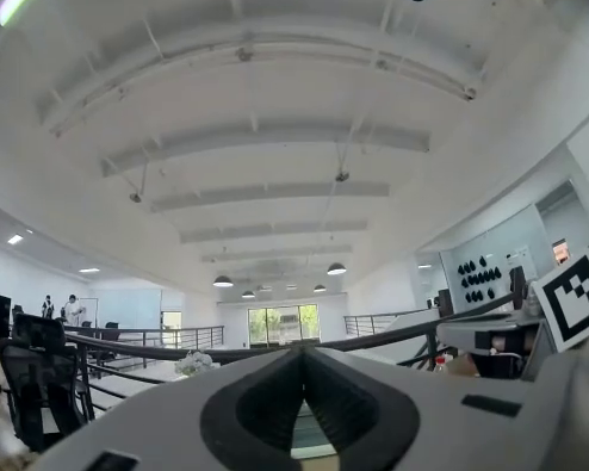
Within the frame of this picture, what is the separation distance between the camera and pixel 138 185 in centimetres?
279.5

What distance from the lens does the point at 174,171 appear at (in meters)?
2.861

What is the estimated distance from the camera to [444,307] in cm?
240.0

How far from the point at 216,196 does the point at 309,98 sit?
2586 millimetres

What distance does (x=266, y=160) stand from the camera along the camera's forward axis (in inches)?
118.20

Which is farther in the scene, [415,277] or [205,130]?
[415,277]

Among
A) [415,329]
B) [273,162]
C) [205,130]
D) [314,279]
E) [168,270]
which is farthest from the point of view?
[314,279]

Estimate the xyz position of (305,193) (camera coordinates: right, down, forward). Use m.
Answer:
(0.232, -0.868, 3.710)

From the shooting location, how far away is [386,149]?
269.1cm

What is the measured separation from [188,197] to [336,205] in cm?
333.9

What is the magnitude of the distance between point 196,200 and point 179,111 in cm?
198.6

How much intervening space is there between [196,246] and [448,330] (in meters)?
6.126

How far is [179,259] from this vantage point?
4783 mm

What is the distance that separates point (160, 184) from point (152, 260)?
1988mm

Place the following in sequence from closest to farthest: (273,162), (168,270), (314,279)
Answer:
(273,162) < (168,270) < (314,279)

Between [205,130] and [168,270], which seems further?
[168,270]

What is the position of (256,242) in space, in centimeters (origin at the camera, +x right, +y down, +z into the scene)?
(-114.0, 20.9, 540.1)

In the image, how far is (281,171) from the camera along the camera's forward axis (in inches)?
129.07

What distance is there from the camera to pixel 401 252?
145.19 inches

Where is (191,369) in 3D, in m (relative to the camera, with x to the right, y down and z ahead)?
(-0.426, 0.530, 0.555)

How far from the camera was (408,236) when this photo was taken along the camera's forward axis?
344.3cm

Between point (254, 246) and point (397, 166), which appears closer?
point (397, 166)

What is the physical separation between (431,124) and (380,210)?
2491mm
